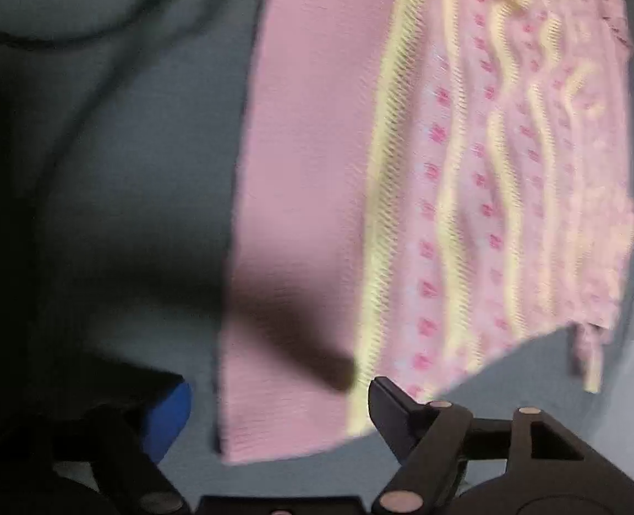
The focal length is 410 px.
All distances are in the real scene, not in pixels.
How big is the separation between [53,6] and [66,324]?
3.76 inches

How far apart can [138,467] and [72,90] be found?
9.7 cm

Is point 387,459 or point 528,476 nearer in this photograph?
point 528,476

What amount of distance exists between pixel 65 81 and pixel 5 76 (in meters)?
0.018

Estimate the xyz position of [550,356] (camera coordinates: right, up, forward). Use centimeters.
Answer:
(23.9, -9.5, 36.1)

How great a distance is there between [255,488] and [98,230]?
0.147m

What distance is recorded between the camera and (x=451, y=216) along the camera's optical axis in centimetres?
19.9

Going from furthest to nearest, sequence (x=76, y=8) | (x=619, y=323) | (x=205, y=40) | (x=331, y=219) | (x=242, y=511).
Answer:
(x=619, y=323) > (x=331, y=219) > (x=205, y=40) > (x=76, y=8) > (x=242, y=511)

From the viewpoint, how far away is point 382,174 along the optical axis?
0.168 metres

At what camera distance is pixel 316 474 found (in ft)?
0.664

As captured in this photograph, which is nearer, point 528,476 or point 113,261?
point 528,476

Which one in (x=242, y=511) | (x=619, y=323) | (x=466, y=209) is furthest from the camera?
(x=619, y=323)

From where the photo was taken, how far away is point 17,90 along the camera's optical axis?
0.082 metres

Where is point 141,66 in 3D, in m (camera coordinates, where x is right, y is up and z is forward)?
(-0.049, 0.056, 0.102)

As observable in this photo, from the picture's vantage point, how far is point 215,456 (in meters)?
0.161

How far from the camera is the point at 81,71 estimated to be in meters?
0.092

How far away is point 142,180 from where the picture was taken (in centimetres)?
11.1

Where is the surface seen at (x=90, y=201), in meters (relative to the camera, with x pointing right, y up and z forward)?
(-0.064, 0.017, 0.103)

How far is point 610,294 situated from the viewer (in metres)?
0.422

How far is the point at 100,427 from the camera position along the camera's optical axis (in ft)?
0.246

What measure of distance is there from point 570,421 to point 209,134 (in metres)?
0.632

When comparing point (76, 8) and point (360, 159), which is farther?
point (360, 159)

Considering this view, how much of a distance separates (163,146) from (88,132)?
23 mm
